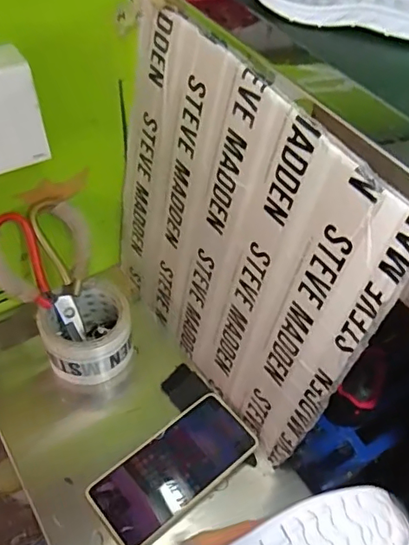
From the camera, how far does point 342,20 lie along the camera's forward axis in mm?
439

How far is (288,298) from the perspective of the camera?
16.57 inches

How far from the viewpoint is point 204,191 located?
0.482 m

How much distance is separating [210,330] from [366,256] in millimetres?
241

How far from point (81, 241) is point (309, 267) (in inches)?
12.18

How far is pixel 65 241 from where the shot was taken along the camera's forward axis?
23.91 inches

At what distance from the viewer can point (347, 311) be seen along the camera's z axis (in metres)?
0.371

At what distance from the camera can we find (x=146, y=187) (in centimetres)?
56.5

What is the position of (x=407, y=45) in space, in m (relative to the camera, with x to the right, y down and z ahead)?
(0.170, -0.188, 0.441)

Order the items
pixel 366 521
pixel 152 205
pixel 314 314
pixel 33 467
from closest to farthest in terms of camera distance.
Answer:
pixel 366 521
pixel 314 314
pixel 152 205
pixel 33 467

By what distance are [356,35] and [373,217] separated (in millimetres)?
200

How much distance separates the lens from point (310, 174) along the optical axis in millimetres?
367

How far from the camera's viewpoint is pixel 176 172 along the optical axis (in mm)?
514

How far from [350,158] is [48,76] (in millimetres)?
295

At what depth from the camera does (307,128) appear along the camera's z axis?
0.363m

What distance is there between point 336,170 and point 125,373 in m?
0.361

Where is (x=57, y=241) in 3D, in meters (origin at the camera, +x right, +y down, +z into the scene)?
(-0.168, -0.035, 0.604)

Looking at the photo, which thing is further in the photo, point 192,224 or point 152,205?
point 152,205

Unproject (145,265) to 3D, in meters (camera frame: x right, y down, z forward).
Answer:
(-0.072, -0.008, 0.638)

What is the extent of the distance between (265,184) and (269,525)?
257 mm

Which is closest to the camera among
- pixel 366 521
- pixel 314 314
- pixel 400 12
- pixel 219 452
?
pixel 366 521

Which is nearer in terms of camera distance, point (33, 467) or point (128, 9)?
point (128, 9)

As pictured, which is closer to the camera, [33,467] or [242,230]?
[242,230]
